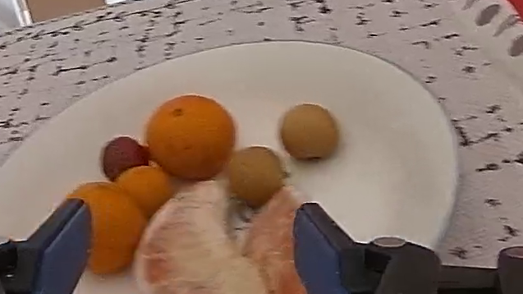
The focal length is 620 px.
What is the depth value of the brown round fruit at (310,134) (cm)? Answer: Roughly 26.5 centimetres.
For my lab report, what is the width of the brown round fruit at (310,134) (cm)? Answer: 2.6 centimetres or so.
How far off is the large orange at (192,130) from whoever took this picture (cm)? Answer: That's 27.3 centimetres.
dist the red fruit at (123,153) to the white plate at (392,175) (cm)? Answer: Just about 12.3 centimetres.
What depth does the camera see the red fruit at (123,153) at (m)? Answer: It's roughly 0.285 metres from the lens.
